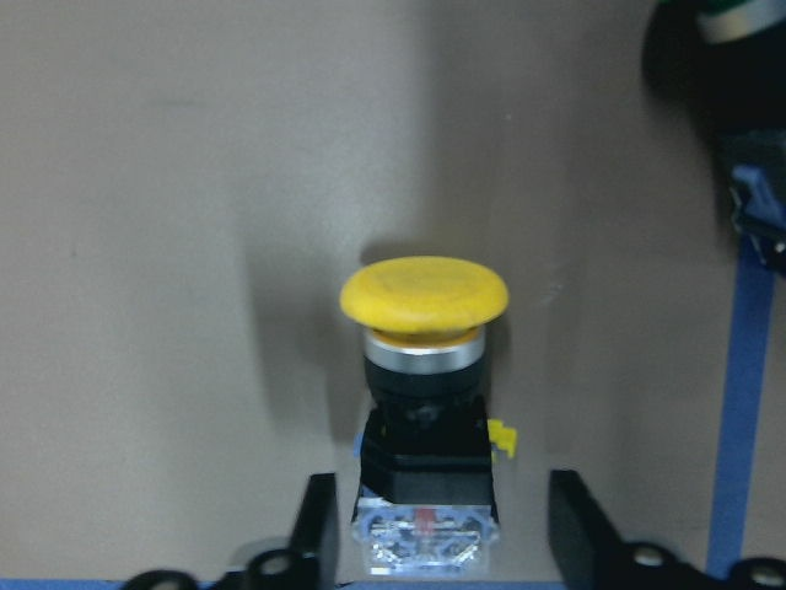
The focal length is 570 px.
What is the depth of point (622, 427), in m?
0.161
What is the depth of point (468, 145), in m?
0.141
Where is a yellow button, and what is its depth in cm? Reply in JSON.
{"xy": [415, 294], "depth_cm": 12.6}
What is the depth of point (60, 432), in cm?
17.4
